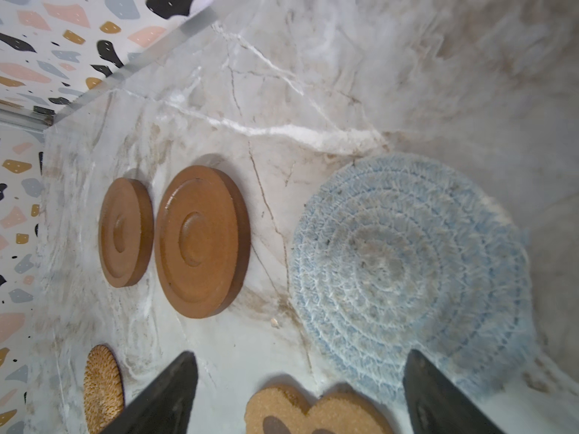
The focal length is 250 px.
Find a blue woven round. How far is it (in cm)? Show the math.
Location: (408, 267)
Edges: (292, 288), (528, 268)
Span in the image = sqrt((528 - 292)^2 + (288 - 268)^2) = 237 px
Actual span ≈ 10.2 cm
Distance = focal length * actual span / span in the image = 250 * 10.2 / 237 = 10.8 cm
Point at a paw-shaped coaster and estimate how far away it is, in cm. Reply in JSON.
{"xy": [341, 422], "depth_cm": 12.3}
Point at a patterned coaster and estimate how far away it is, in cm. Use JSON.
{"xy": [103, 379], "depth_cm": 28.4}
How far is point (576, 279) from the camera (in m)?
0.09
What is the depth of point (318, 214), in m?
0.14
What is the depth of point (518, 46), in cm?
9.6
